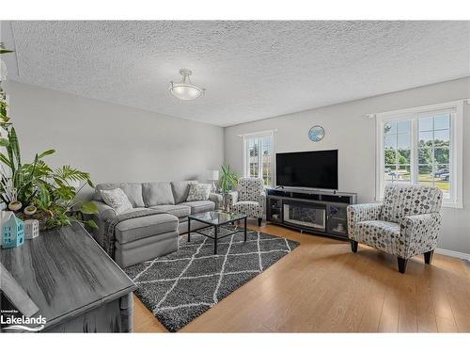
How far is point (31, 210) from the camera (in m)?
1.39
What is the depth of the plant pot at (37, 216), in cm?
143.6
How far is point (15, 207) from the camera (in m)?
1.35
